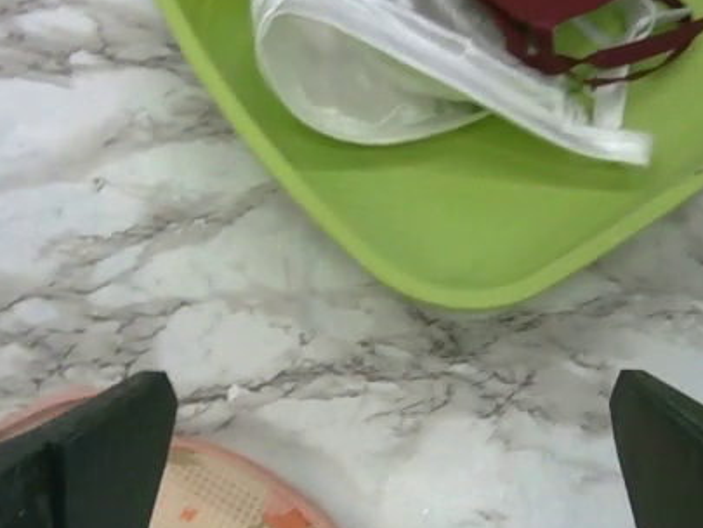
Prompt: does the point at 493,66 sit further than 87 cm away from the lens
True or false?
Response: False.

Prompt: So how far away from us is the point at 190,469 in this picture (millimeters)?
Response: It's about 307 mm away.

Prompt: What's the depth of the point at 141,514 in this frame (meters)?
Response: About 0.134 m from the camera.

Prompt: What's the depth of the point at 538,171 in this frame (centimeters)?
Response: Roughly 41.2 cm from the viewpoint.

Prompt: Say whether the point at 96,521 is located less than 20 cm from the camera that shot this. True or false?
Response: True.

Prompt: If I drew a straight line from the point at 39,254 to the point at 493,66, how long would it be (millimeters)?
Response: Best guess: 243 mm.

